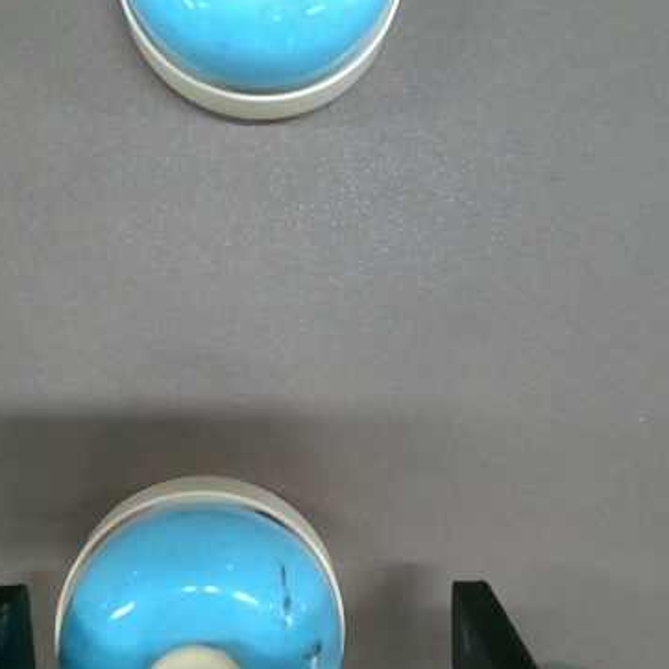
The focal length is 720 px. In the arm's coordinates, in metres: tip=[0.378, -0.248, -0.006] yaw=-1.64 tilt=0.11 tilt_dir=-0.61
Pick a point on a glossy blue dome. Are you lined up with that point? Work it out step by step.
Glossy blue dome: at (257, 12)
Spot straight below the gripper: (241, 597)
Offset right in the image ≈ 0.004 m
Offset up in the image ≈ 0.122 m
Image right, in the arm's axes = (cos(yaw), sin(yaw)) = (cos(-1.64), sin(-1.64)) = (-0.069, -0.998)
Image up, in the arm's axes = (-sin(yaw), cos(yaw)) = (0.998, -0.069)
Move = offset right × image right + offset up × image up = 0.004 × (-0.069, -0.998) + 0.122 × (0.998, -0.069) = (0.121, -0.012) m
Goal = tip + move = (0.378, -0.248) + (0.121, -0.012) = (0.499, -0.260) m
Distance to move = √(0.121² + (-0.012)²) = 0.122 m
Lined up (within 0.02 m)? 0.122 ≥ 0.02, so no
